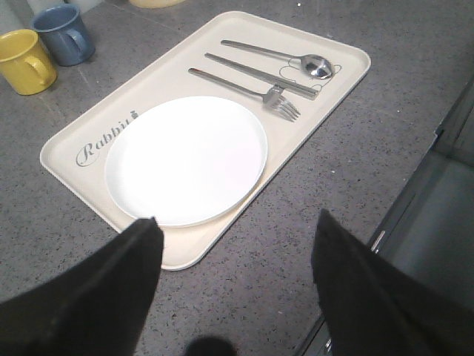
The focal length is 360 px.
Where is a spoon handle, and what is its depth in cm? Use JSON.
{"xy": [238, 44], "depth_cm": 54.9}
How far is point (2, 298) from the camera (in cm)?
35.0
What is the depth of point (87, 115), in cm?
48.3
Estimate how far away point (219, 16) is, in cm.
58.9
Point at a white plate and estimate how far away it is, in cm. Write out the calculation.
Location: (188, 159)
Endpoints: (109, 193), (263, 129)
Apparent span = sqrt((263 - 109)^2 + (193 - 129)^2) = 167 px
Physical span: about 18.1 cm
Depth = focal length * physical span / apparent span = 360 * 18.1 / 167 = 39.0 cm
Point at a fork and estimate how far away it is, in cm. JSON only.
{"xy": [275, 101], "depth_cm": 45.5}
